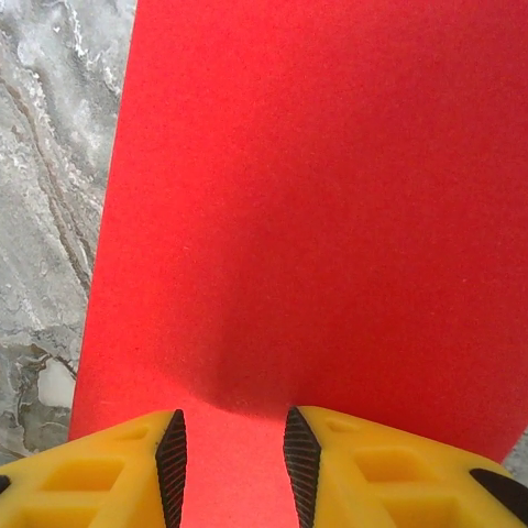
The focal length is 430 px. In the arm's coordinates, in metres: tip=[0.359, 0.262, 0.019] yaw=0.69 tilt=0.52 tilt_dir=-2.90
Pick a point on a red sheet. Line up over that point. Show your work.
Red sheet: at (343, 217)
Where the gripper would land: (248, 414)
Gap right in the image ≈ 0.021 m
Gap up in the image ≈ 0.045 m
Image right, in the arm's axes = (cos(yaw), sin(yaw)) = (cos(0.69), sin(0.69)) = (0.771, 0.637)
Image up, in the arm's axes = (-sin(yaw), cos(yaw)) = (-0.637, 0.771)
Move = gap right · image right + gap up · image up = 0.021 · (0.771, 0.637) + 0.045 · (-0.637, 0.771) = (-0.012, 0.048) m
Goal = tip + move = (0.359, 0.262) + (-0.012, 0.048) = (0.347, 0.310) m
Distance to move = √((-0.012)² + 0.048²) = 0.049 m
Lined up to begin with (within 0.02 m)? 0.049 ≥ 0.02, so no
